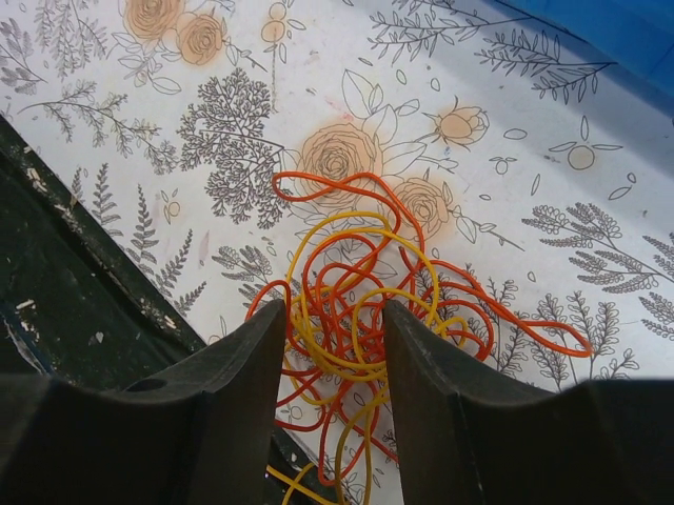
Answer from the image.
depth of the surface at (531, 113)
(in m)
0.162 m

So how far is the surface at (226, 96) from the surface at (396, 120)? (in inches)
3.5 in

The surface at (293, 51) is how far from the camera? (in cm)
19.7 cm

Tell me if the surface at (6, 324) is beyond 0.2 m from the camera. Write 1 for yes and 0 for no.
1

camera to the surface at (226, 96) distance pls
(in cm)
20.8 cm

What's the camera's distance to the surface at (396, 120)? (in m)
0.179 m

